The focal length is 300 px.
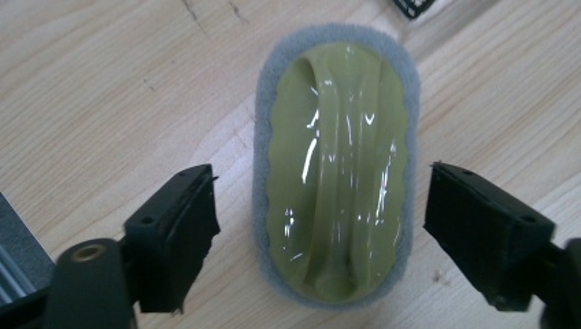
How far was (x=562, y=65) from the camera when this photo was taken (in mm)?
154

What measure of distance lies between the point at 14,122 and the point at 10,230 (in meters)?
0.061

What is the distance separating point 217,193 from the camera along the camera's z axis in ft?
0.532

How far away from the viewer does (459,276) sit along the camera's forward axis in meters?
0.157

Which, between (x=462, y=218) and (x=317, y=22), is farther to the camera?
(x=317, y=22)

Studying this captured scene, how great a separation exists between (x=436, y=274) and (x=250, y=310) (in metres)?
0.102

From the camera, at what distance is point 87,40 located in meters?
0.164

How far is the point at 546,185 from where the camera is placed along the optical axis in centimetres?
15.4

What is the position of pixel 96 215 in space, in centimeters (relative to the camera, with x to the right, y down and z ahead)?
(-10.9, 2.9, 16.5)

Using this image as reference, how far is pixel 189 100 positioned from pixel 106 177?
0.064m

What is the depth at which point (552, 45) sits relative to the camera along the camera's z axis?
154mm

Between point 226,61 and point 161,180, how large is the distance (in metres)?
0.075

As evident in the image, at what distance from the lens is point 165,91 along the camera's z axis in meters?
0.163

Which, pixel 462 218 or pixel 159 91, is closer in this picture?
pixel 462 218

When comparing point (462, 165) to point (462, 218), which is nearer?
point (462, 218)

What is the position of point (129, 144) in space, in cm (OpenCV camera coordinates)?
(-8.9, -1.1, 16.4)

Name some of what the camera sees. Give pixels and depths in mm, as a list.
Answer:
- scrubber [336, 170]: 114 mm

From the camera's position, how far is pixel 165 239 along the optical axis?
2.63 inches
